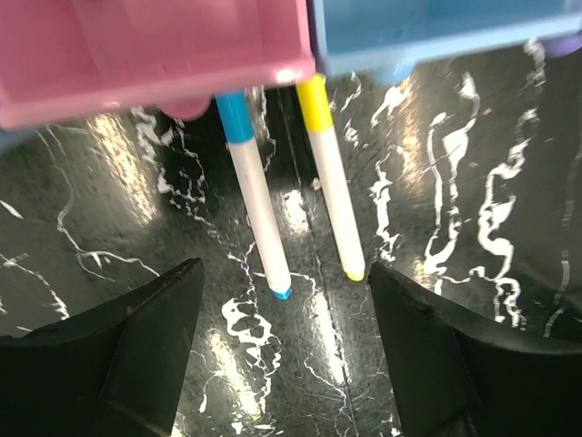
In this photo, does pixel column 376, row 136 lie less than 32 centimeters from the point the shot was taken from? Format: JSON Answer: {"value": true}
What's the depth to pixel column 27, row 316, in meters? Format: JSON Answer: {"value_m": 0.184}
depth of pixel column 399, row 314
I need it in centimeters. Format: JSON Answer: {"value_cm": 11.3}
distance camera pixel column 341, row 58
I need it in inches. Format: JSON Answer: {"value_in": 3.4}
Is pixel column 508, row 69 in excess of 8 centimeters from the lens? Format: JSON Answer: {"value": true}
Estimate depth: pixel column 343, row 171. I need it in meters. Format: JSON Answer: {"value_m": 0.183}
